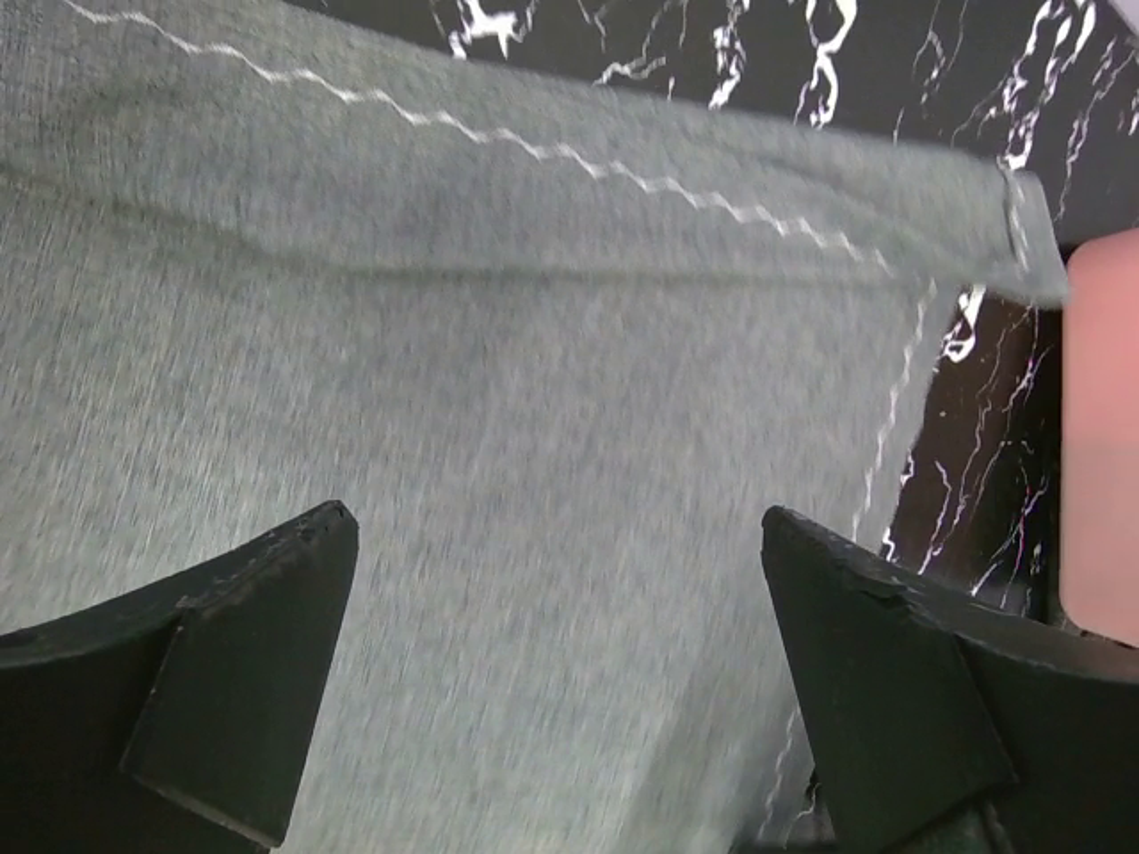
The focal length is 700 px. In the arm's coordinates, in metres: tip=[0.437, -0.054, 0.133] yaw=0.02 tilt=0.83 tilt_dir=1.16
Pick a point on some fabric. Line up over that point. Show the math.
Fabric: at (566, 328)
Where the gripper would land: (432, 446)
Offset right in the image ≈ 0.053 m
Offset up in the image ≈ 0.045 m
Image right, in the arm's axes = (cos(yaw), sin(yaw)) = (cos(0.02), sin(0.02)) = (1.000, 0.020)
Image up, in the arm's axes = (-sin(yaw), cos(yaw)) = (-0.020, 1.000)
Move = offset right * image right + offset up * image up = 0.053 * (1.000, 0.020) + 0.045 * (-0.020, 1.000) = (0.052, 0.046) m
Goal = tip + move = (0.437, -0.054) + (0.052, 0.046) = (0.489, -0.008) m
Length of the move = sqrt(0.052^2 + 0.046^2) = 0.069 m
Lined up to begin with (within 0.02 m)? 0.069 >= 0.02, so no
